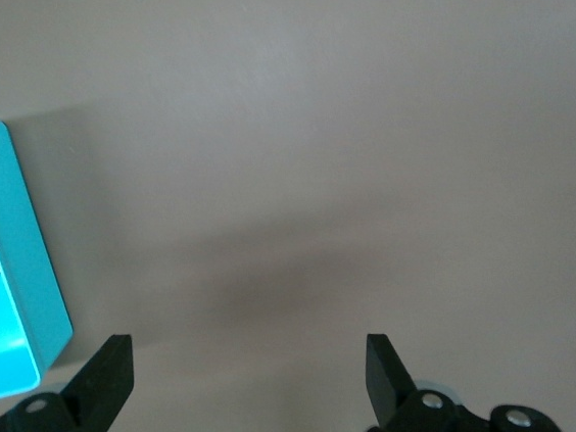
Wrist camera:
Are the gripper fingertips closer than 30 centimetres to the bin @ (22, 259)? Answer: No.
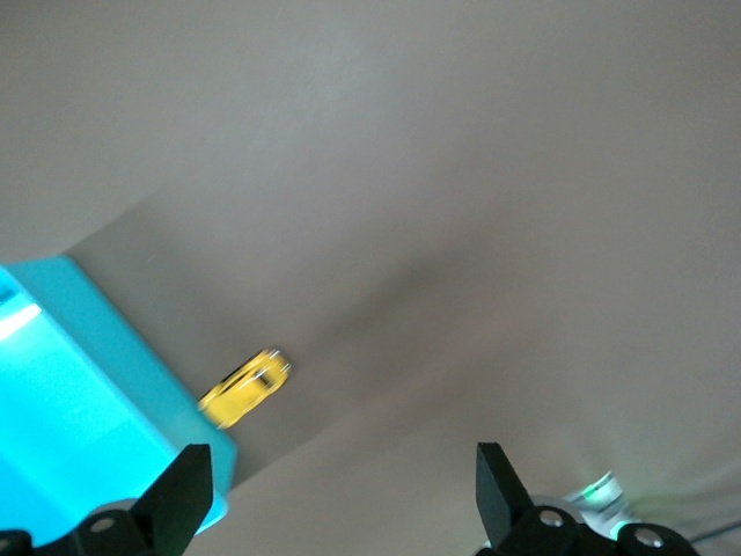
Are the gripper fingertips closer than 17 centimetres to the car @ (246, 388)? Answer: No.
